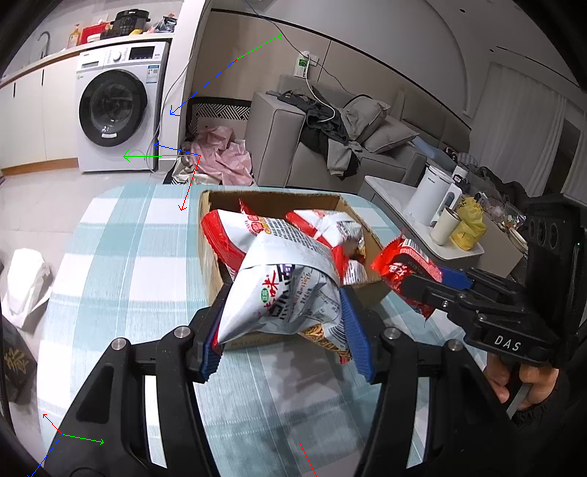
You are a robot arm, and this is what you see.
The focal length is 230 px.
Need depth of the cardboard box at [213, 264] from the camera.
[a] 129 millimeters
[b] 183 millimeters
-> b
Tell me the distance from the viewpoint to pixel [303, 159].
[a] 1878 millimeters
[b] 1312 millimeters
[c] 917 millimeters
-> b
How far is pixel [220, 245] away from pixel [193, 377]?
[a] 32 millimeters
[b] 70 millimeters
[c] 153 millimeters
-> b
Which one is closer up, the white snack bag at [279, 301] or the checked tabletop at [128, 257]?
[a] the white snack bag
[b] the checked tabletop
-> a
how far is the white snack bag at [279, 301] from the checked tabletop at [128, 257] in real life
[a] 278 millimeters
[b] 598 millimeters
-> a
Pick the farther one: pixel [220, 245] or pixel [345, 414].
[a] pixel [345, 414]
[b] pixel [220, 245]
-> a
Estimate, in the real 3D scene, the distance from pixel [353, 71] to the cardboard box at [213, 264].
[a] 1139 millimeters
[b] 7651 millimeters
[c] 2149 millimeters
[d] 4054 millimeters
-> c
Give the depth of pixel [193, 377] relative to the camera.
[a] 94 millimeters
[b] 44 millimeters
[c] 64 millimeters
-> c
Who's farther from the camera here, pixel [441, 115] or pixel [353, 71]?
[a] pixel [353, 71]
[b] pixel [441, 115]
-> b
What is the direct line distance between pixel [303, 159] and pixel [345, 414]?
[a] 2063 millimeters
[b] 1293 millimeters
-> b
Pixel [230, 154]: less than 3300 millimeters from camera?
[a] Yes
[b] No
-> a
